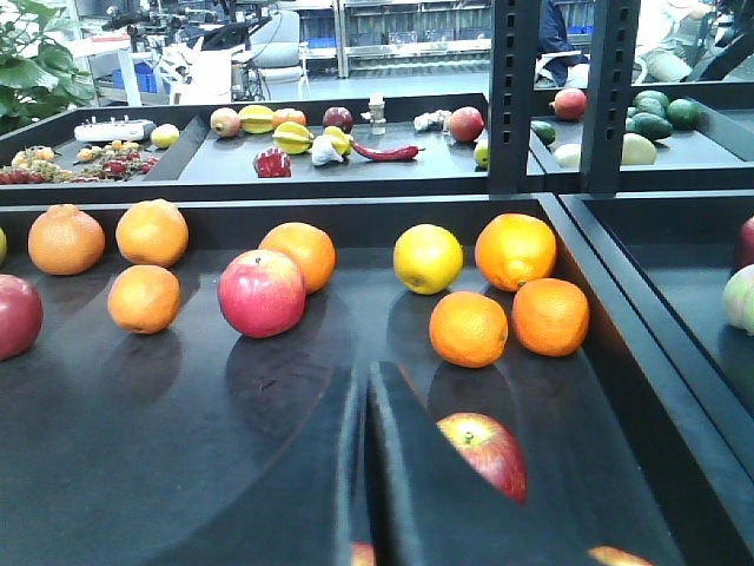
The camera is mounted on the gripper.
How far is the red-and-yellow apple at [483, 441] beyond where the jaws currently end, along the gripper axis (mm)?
202 millimeters
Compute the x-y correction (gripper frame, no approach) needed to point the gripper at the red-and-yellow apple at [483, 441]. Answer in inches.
Right by 3.2 inches / down by 6.9 inches
